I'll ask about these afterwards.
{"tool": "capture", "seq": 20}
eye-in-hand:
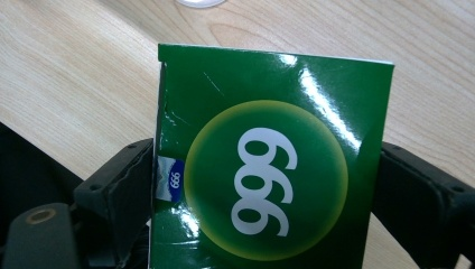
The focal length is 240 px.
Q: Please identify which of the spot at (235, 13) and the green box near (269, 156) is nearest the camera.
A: the green box near (269, 156)
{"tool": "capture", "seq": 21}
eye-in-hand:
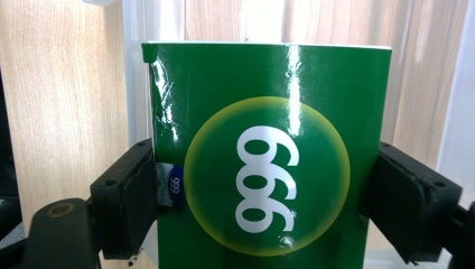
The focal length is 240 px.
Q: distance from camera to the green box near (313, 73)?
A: around 7.2 centimetres
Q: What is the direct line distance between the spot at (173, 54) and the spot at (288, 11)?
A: around 14.2 centimetres
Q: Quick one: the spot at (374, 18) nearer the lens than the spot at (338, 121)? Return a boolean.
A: false
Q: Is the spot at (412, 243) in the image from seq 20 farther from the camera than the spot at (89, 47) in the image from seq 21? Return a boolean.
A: false
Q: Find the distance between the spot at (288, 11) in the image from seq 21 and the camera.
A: around 18.3 centimetres
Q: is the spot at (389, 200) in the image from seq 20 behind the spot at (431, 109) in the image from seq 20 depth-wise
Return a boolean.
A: false
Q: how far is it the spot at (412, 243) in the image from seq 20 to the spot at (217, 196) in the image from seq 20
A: around 5.9 centimetres
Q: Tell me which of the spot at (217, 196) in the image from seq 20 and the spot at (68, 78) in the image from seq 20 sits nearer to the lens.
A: the spot at (217, 196) in the image from seq 20
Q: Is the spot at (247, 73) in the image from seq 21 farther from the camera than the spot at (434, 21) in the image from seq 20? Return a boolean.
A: false
